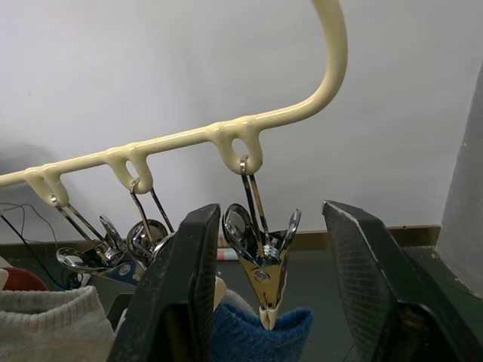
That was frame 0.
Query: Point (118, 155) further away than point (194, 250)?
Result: yes
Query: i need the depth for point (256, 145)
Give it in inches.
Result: 5.6 inches
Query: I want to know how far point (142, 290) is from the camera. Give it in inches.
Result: 2.5 inches
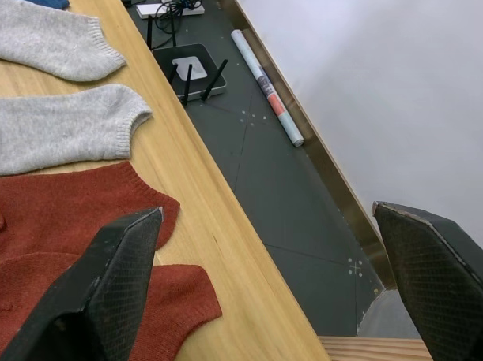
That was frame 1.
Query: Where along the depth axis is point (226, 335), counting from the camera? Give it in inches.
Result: 10.5 inches
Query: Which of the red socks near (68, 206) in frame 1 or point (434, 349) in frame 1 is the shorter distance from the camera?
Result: point (434, 349) in frame 1
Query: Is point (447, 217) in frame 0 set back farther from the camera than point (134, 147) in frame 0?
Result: yes
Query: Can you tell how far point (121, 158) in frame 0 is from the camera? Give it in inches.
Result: 6.2 inches
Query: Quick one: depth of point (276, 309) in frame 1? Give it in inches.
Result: 11.5 inches
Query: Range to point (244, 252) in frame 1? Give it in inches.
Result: 12.2 inches
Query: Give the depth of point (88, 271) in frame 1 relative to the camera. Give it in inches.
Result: 2.5 inches
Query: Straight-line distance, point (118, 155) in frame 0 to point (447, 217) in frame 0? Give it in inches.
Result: 40.4 inches
